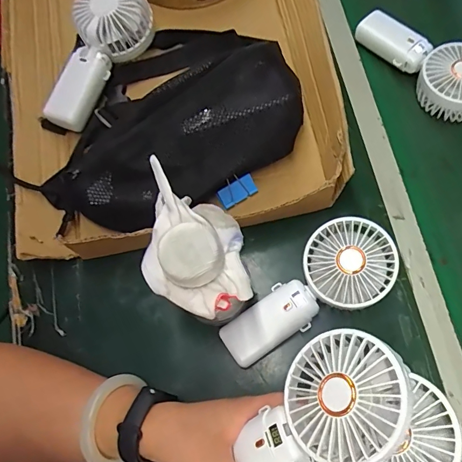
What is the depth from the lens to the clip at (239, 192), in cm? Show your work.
Edge pixels: (219, 202), (254, 181)
Real span parallel to the image plane ≈ 4.4 cm
Span in pixels = √((254 - 219)² + (202 - 181)²) = 41 px
Focal length ≈ 400 px
Distance = focal length · real span / span in pixels = 400 · 4.4 / 41 = 42.9 cm
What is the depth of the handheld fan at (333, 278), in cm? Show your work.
Edge pixels: (219, 332), (395, 243)
Real span parallel to the image plane ≈ 19.2 cm
Span in pixels = √((395 - 219)² + (332 - 243)²) = 197 px
Distance = focal length · real span / span in pixels = 400 · 19.2 / 197 = 39.0 cm
